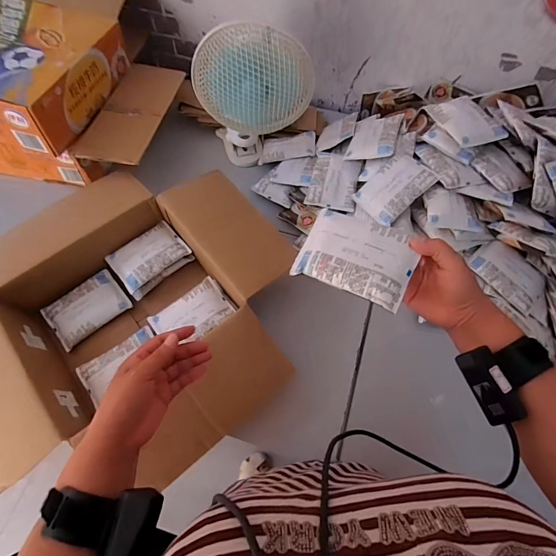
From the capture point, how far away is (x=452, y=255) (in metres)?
0.377

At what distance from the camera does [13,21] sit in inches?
27.05

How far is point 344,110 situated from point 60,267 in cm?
75.3

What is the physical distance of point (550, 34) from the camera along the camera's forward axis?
0.656 meters

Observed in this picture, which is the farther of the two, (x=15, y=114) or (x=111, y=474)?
(x=15, y=114)

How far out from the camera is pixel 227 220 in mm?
579

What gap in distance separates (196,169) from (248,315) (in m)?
0.414

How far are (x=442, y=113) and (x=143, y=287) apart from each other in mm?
645

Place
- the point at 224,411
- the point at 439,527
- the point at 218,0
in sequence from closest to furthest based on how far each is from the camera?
the point at 439,527
the point at 224,411
the point at 218,0

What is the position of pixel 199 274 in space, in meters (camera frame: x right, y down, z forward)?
(-0.155, -0.006, 0.692)

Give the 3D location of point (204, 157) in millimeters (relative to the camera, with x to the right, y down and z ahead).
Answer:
(-171, -280, 818)

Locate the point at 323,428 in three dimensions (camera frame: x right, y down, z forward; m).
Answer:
(0.073, 0.239, 0.561)

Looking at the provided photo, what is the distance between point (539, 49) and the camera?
2.235 feet

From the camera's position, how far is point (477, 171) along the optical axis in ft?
2.112

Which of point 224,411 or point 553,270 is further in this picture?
point 553,270

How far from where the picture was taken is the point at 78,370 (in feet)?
1.935

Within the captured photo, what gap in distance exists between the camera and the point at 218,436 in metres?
0.513

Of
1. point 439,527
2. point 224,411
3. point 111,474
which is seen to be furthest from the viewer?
point 224,411

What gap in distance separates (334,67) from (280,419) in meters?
0.774

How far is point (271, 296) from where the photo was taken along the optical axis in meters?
0.588

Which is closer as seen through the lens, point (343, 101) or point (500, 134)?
point (500, 134)

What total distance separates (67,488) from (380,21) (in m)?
0.905

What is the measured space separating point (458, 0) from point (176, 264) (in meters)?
0.717
